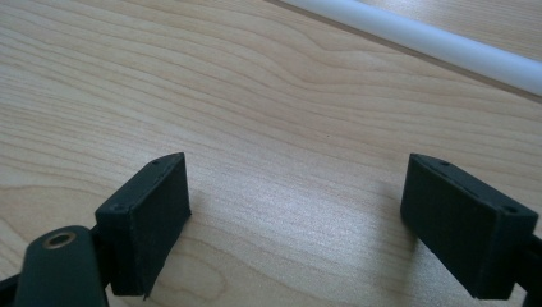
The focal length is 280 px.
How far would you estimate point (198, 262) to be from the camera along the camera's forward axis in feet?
0.31

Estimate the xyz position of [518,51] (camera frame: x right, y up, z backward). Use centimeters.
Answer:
(12.7, 5.2, -14.2)

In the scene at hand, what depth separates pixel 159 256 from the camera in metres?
0.07

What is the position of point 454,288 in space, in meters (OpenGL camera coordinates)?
(0.060, -0.044, -0.090)

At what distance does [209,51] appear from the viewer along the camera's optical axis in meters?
0.14

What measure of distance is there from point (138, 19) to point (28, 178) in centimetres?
10.0

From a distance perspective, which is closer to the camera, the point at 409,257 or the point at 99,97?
the point at 409,257

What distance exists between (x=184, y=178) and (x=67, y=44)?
0.399 feet

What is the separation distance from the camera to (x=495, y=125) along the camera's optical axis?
120 mm

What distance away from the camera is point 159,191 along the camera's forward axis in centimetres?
7.1

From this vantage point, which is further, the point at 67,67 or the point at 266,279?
the point at 67,67

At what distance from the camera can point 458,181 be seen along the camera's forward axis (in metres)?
0.07

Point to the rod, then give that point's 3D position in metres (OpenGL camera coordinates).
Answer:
[436, 44], at (0.086, 0.056, -0.143)

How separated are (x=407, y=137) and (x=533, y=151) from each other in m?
0.05

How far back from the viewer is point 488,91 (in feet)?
0.42

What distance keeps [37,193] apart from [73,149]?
21 millimetres

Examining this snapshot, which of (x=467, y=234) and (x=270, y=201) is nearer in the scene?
(x=467, y=234)

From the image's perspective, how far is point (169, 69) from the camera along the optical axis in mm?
137
